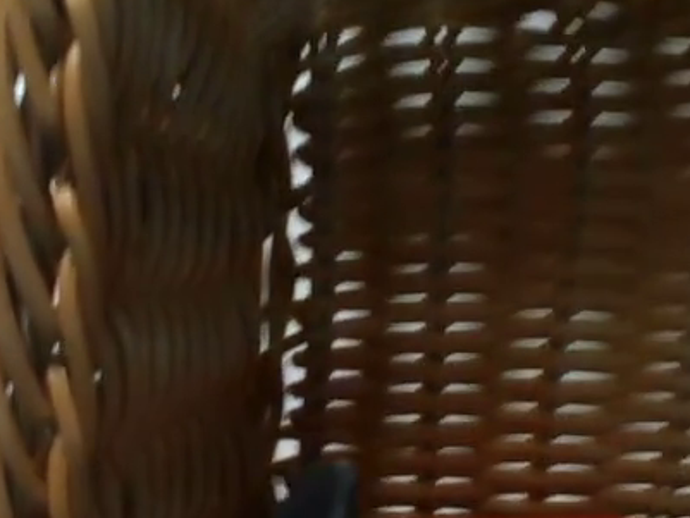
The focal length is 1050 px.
**Question:** Looking at this photo, what's the depth of point (71, 314)?
**Answer:** about 131 mm

**Question:** How far back from the lens is point (444, 14)?
**Answer:** about 209 mm

**Question:** For this image, determine the depth of point (420, 9).
**Answer:** about 209 mm

**Question:** Is point (73, 331) nearer to the camera than point (654, 264), or the other way round?
**Answer:** point (73, 331)

**Question:** Give an estimate of the distance between point (420, 9) and point (560, 107).
**Answer:** about 34 mm

